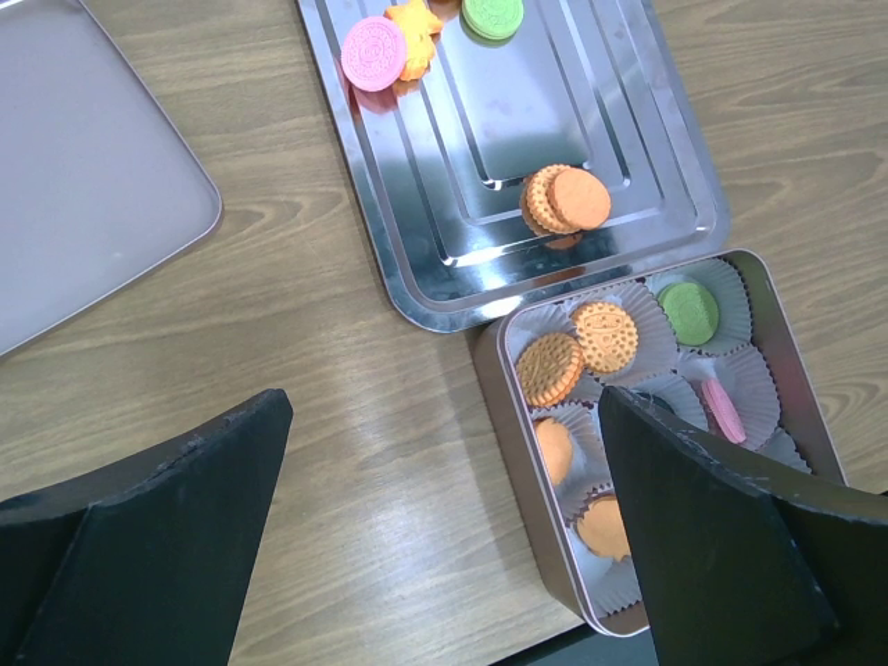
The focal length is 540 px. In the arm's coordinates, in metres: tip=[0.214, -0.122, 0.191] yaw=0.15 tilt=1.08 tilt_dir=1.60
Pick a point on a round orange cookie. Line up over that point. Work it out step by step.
Round orange cookie: pixel (550, 364)
Where the gripper would land: (382, 423)
Offset right in the picture ≈ 0.097 m
Offset up in the picture ≈ 0.034 m
Picture right, in the arm's axes = (cos(yaw), sin(yaw)) = (cos(0.15), sin(0.15)) = (0.989, 0.149)
Picture up, in the arm's axes = (-sin(yaw), cos(yaw)) = (-0.149, 0.989)
Move = offset right * picture right + offset up * picture up = 0.097 * (0.989, 0.149) + 0.034 * (-0.149, 0.989) = (0.091, 0.048) m
New position = tip + move = (0.214, -0.122) + (0.091, 0.048) = (0.305, -0.074) m
Distance to move = sqrt(0.091^2 + 0.048^2) = 0.103 m
Lined up before moving (within 0.02 m)? 0.103 >= 0.02, so no
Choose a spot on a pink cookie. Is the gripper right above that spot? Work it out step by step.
Pink cookie: pixel (375, 47)
Where the gripper would land: (382, 423)
Offset right in the picture ≈ -0.011 m
Offset up in the picture ≈ 0.236 m
Picture right, in the arm's axes = (cos(yaw), sin(yaw)) = (cos(0.15), sin(0.15)) = (0.989, 0.149)
Picture up, in the arm's axes = (-sin(yaw), cos(yaw)) = (-0.149, 0.989)
Move = offset right * picture right + offset up * picture up = -0.011 * (0.989, 0.149) + 0.236 * (-0.149, 0.989) = (-0.046, 0.232) m
New position = tip + move = (0.214, -0.122) + (-0.046, 0.232) = (0.168, 0.110) m
Distance to move = sqrt((-0.046)^2 + 0.232^2) = 0.237 m
Lined up (within 0.02 m)? 0.237 >= 0.02, so no
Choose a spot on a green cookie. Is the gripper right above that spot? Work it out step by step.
Green cookie: pixel (688, 304)
Where the gripper would land: (382, 423)
Offset right in the picture ≈ 0.212 m
Offset up in the picture ≈ 0.081 m
Picture right, in the arm's axes = (cos(yaw), sin(yaw)) = (cos(0.15), sin(0.15)) = (0.989, 0.149)
Picture up, in the arm's axes = (-sin(yaw), cos(yaw)) = (-0.149, 0.989)
Move = offset right * picture right + offset up * picture up = 0.212 * (0.989, 0.149) + 0.081 * (-0.149, 0.989) = (0.198, 0.112) m
New position = tip + move = (0.214, -0.122) + (0.198, 0.112) = (0.412, -0.010) m
Distance to move = sqrt(0.198^2 + 0.112^2) = 0.227 m
Lined up (within 0.02 m)? 0.227 >= 0.02, so no
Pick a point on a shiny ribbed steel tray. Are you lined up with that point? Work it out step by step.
Shiny ribbed steel tray: pixel (580, 90)
Where the gripper would land: (382, 423)
Offset right in the picture ≈ 0.142 m
Offset up in the picture ≈ 0.243 m
Picture right, in the arm's axes = (cos(yaw), sin(yaw)) = (cos(0.15), sin(0.15)) = (0.989, 0.149)
Picture up, in the arm's axes = (-sin(yaw), cos(yaw)) = (-0.149, 0.989)
Move = offset right * picture right + offset up * picture up = 0.142 * (0.989, 0.149) + 0.243 * (-0.149, 0.989) = (0.104, 0.261) m
New position = tip + move = (0.214, -0.122) + (0.104, 0.261) = (0.318, 0.139) m
Distance to move = sqrt(0.104^2 + 0.261^2) = 0.281 m
Lined up (within 0.02 m)? 0.281 >= 0.02, so no
